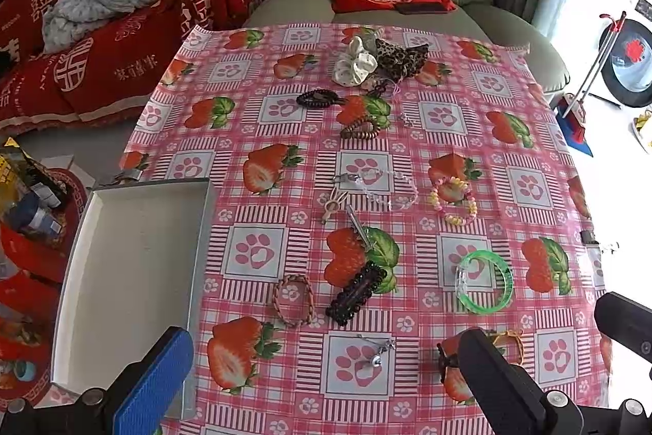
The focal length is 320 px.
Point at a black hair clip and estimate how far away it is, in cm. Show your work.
Location: (356, 294)
Edge pixels: (333, 320), (378, 266)
Size in the image = sqrt((378 - 333)^2 + (320 - 266)^2) = 70 px
Real size ≈ 7.8 cm
Depth = focal length * real size / size in the image = 320 * 7.8 / 70 = 35.7 cm
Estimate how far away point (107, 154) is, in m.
1.167
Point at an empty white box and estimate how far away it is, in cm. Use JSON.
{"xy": [131, 278], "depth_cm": 35.2}
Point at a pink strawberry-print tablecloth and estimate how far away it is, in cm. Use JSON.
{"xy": [423, 401], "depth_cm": 29.0}
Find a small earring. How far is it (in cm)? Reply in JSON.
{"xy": [376, 359], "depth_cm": 30.5}
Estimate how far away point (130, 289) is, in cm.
34.6
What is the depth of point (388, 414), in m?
0.287
